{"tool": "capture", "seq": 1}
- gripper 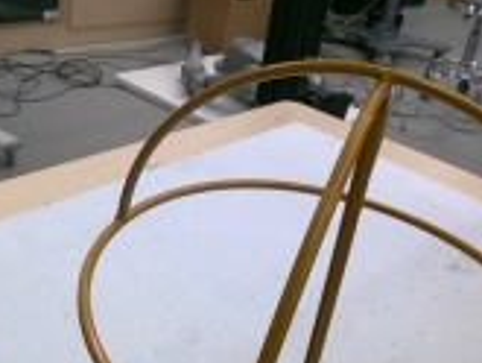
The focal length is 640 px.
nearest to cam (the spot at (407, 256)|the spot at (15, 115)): the spot at (407, 256)
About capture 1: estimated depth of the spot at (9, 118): 7 feet
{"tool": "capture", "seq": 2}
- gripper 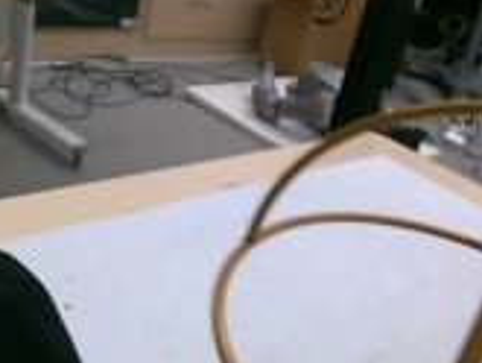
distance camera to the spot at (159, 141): 8 feet
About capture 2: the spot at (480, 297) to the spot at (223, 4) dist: 10 feet
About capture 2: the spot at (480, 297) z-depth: 2 feet
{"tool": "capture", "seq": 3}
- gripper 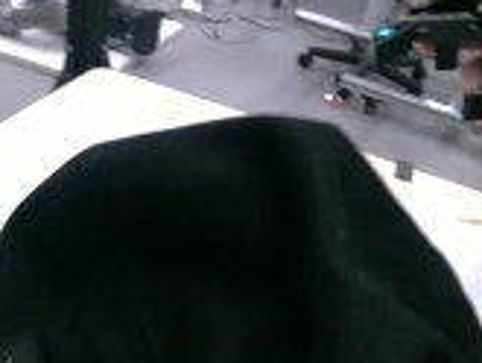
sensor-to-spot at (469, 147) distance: 7 feet
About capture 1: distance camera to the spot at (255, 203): 2 feet
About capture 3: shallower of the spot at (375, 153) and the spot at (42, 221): the spot at (42, 221)
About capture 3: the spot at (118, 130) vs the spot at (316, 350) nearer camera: the spot at (316, 350)
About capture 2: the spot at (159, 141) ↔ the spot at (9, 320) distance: 7 feet
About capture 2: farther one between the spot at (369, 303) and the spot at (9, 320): the spot at (369, 303)
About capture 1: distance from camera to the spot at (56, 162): 7 feet
